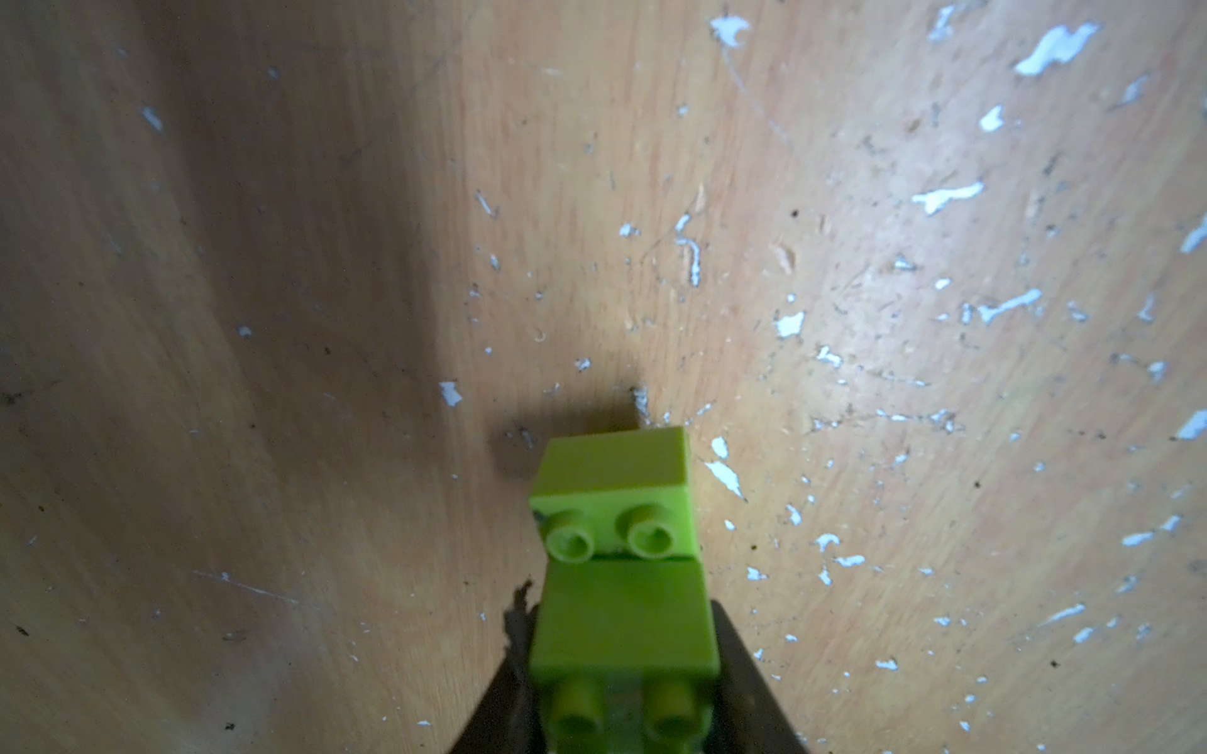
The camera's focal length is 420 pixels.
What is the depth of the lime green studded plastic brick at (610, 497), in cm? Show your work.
Real span ≈ 3.0 cm
Edges: (530, 504), (689, 492)
Span in pixels = √((689 - 530)² + (504 - 492)²) = 159 px
Distance = focal length × real span / span in pixels = 420 × 3.0 / 159 = 7.9 cm
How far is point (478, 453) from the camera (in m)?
0.12
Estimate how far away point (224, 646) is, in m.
0.18
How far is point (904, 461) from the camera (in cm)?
11.3
